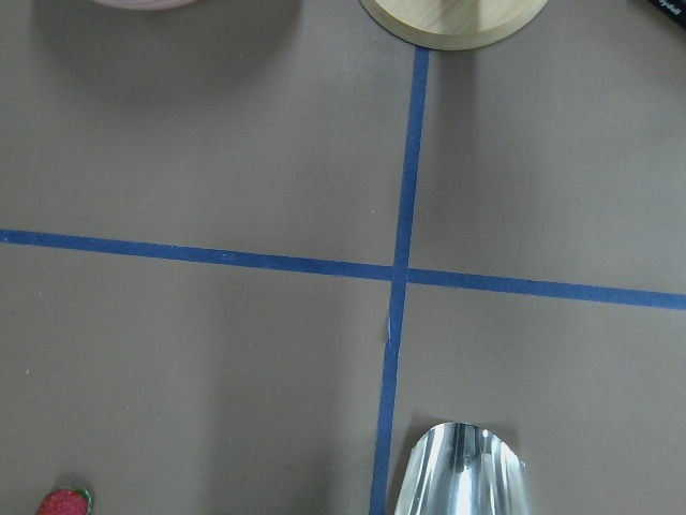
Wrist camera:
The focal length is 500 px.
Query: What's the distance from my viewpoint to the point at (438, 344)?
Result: 33.4 cm
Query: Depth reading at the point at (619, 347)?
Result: 32.5 cm
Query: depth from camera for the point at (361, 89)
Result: 34.7 cm
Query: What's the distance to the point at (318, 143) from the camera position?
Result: 34.7 cm
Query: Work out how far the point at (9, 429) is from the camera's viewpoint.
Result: 35.6 cm
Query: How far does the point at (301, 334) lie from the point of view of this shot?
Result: 34.2 cm
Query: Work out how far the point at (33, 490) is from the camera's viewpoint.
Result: 35.2 cm
